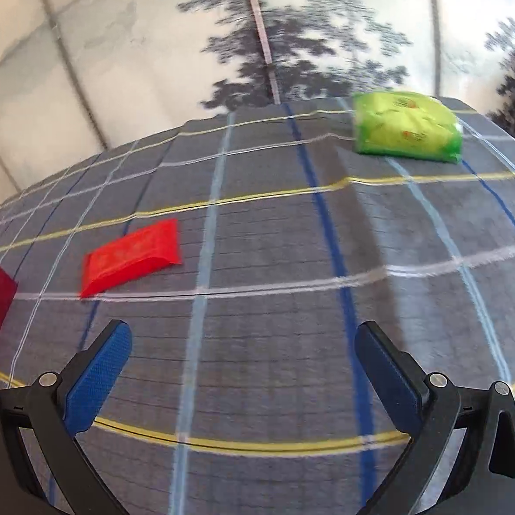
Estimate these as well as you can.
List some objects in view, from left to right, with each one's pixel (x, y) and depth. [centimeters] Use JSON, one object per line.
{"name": "red packet", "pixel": [154, 247], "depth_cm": 22.8}
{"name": "green snack bag", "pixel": [414, 125], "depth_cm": 23.2}

